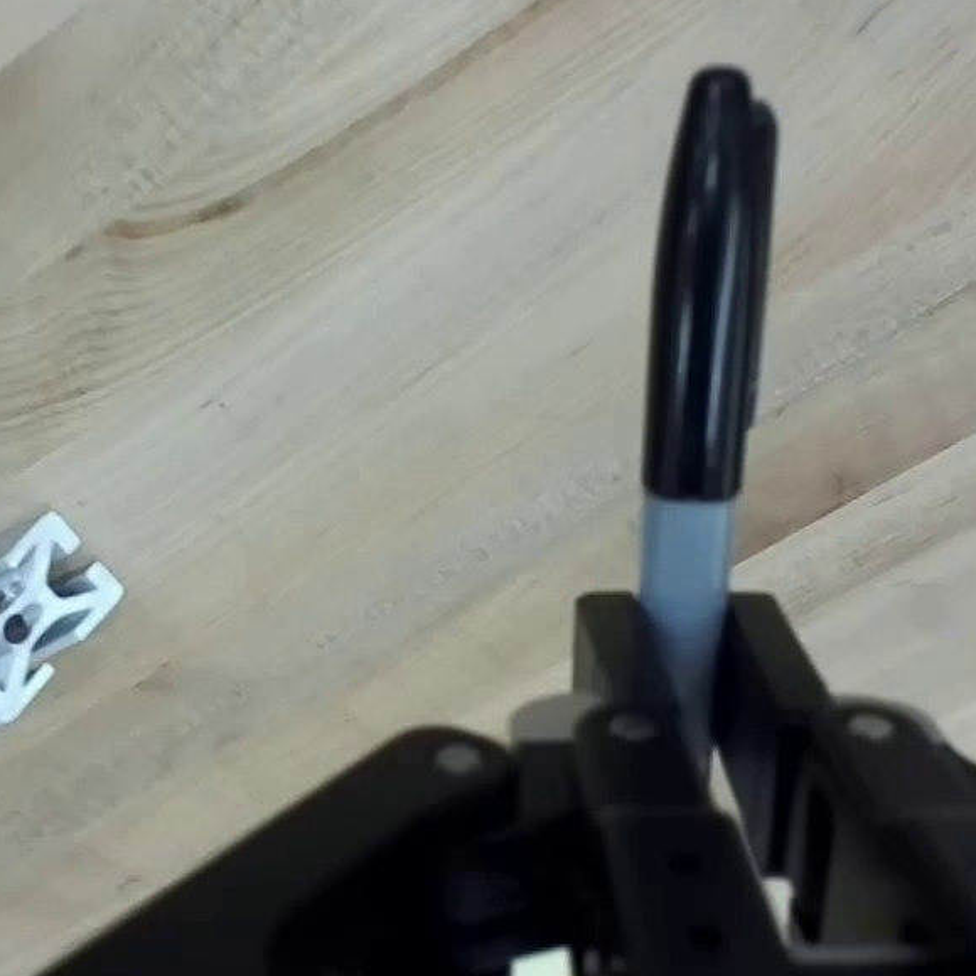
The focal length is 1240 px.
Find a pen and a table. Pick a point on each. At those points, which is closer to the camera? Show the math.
Pen: at (693, 413), depth ≈ 15.3 cm
Table: at (386, 364), depth ≈ 35.0 cm
Compare the depths: 15.3 < 35.0
Closer to the camera: pen
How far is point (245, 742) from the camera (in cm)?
43.5
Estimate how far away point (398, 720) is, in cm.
43.9
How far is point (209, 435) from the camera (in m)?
0.355
